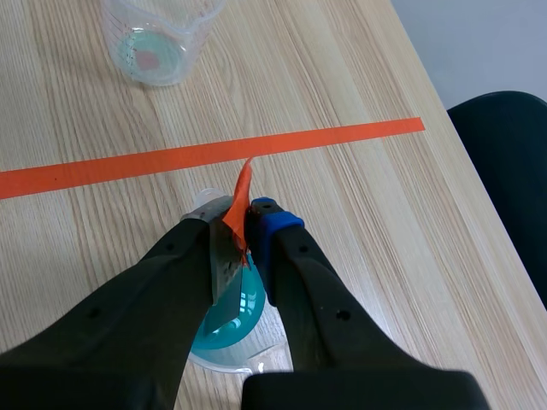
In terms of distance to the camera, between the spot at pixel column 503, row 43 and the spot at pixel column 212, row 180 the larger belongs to the spot at pixel column 503, row 43.
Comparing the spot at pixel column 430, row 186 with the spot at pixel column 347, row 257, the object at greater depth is the spot at pixel column 430, row 186.
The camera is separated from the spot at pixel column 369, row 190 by 372 mm.
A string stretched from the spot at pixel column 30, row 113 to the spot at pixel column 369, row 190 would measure 320 mm.
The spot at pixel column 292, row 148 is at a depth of 346 mm.
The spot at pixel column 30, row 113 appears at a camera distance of 255 mm.
